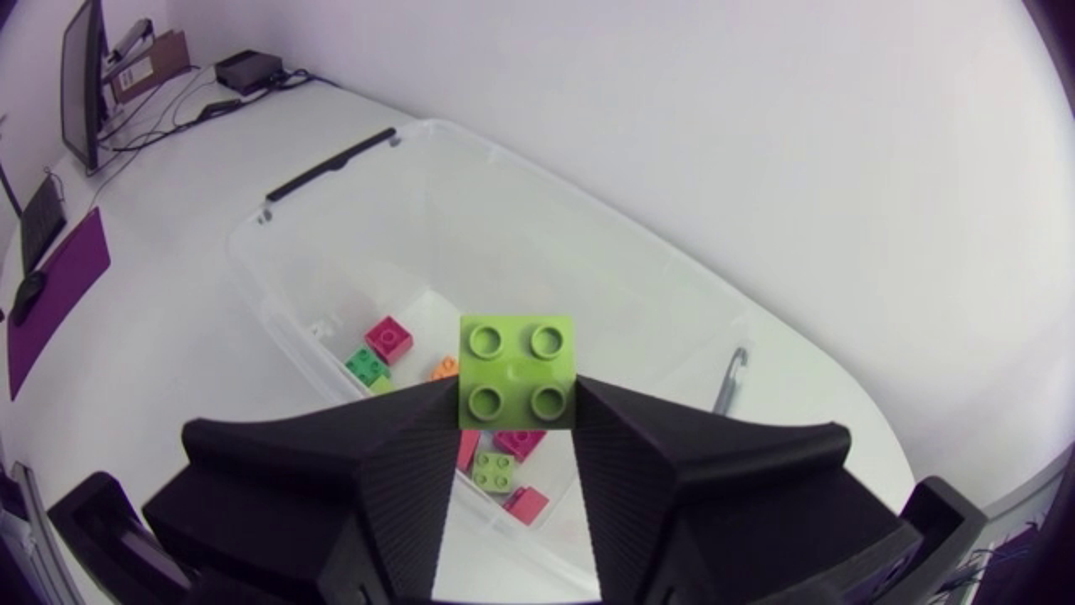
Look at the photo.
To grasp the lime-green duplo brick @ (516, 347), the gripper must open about 1.2 inches.
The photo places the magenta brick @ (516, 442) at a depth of 11.1 inches.
